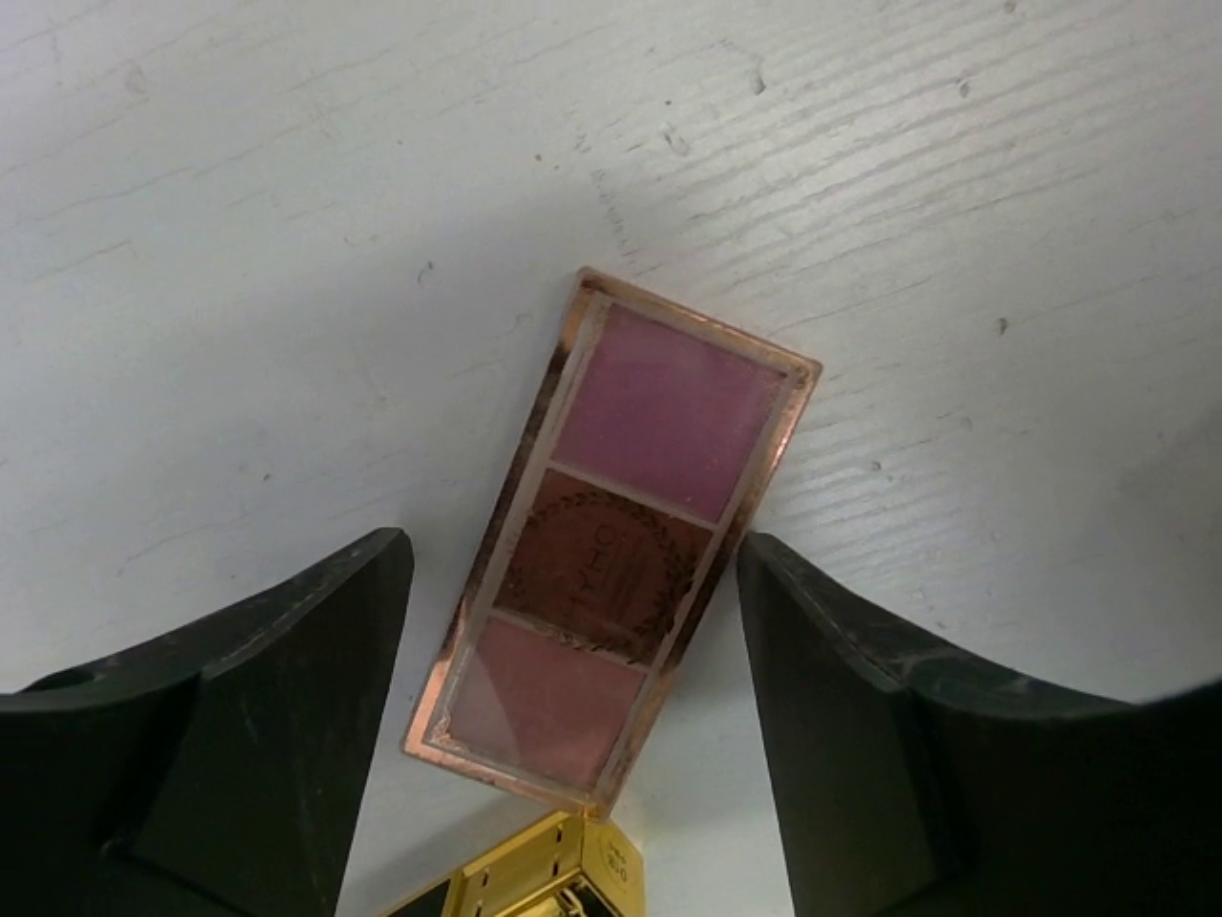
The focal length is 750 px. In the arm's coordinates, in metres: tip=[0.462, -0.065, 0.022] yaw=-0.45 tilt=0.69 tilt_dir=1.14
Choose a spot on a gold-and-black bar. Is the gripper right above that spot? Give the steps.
Gold-and-black bar: at (526, 881)
Spot straight below the gripper: (569, 550)
Gap right in the picture ≈ -0.009 m
Gap up in the picture ≈ -0.068 m
Picture right, in the arm's axes = (cos(yaw), sin(yaw)) = (cos(-0.45), sin(-0.45)) = (0.900, -0.435)
Picture up, in the arm's axes = (-sin(yaw), cos(yaw)) = (0.435, 0.900)
Move = gap right × picture right + gap up × picture up = -0.009 × (0.900, -0.435) + (-0.068) × (0.435, 0.900) = (-0.038, -0.057) m
Target = tip + move = (0.462, -0.065) + (-0.038, -0.057) = (0.424, -0.122) m
Length of the move = √((-0.038)² + (-0.057)²) = 0.069 m
Lined up (within 0.02 m)? 0.069 ≥ 0.02, so no
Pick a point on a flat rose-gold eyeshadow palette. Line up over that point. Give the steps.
Flat rose-gold eyeshadow palette: at (621, 537)
Spot straight below the gripper: (569, 550)
Gap right in the picture ≈ 0.011 m
Gap up in the picture ≈ 0.003 m
Picture right, in the arm's axes = (cos(yaw), sin(yaw)) = (cos(-0.45), sin(-0.45)) = (0.900, -0.435)
Picture up, in the arm's axes = (-sin(yaw), cos(yaw)) = (0.435, 0.900)
Move = gap right × picture right + gap up × picture up = 0.011 × (0.900, -0.435) + 0.003 × (0.435, 0.900) = (0.011, -0.002) m
Target = tip + move = (0.462, -0.065) + (0.011, -0.002) = (0.473, -0.067) m
Length of the move = √(0.011² + (-0.002)²) = 0.011 m
Lined up before moving (within 0.02 m)? 0.011 < 0.02, so yes
